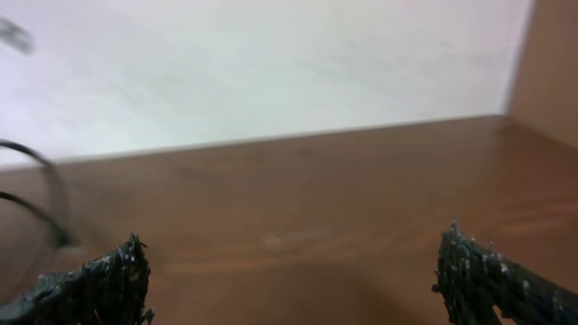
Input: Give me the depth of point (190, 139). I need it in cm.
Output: 61.6 centimeters
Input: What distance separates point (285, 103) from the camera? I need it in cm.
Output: 60.9 centimeters
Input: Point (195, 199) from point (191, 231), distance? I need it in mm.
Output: 63 millimeters
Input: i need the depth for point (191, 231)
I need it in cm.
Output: 34.6 centimeters
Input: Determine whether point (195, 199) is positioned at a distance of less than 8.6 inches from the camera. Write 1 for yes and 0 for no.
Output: 0
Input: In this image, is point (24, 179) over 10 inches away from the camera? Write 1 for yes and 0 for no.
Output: 1
